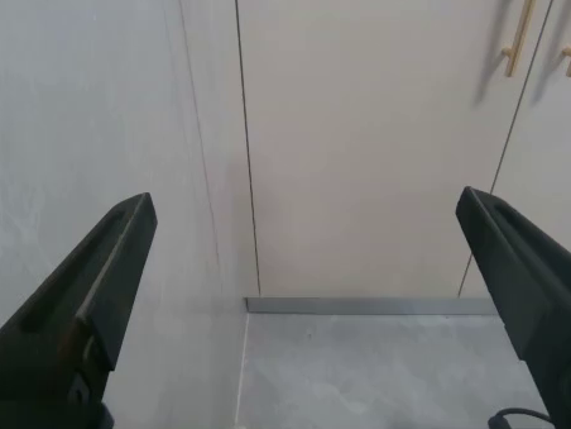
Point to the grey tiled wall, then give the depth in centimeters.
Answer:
[27,142], 16.8 centimeters

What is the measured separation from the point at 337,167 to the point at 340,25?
8.21 inches

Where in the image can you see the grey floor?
[380, 370]

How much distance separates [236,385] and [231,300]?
18.1 centimetres

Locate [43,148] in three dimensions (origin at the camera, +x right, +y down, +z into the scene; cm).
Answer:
(-10.6, -2.9, 17.8)

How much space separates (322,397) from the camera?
30.00 inches

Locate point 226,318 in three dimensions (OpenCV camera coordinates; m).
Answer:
(-0.093, 0.163, 0.643)

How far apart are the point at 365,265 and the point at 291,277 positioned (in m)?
0.143

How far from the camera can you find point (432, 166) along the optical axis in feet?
2.140

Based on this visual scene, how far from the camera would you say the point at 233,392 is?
698 millimetres

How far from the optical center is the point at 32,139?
0.560 feet

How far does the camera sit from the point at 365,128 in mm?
612

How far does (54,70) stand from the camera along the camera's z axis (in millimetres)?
186

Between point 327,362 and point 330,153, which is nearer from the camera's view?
point 330,153

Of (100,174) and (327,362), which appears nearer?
(100,174)

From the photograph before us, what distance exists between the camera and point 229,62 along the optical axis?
0.543 meters

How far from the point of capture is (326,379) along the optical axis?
0.795 meters

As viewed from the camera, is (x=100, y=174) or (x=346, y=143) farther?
(x=346, y=143)

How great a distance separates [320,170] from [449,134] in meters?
0.198
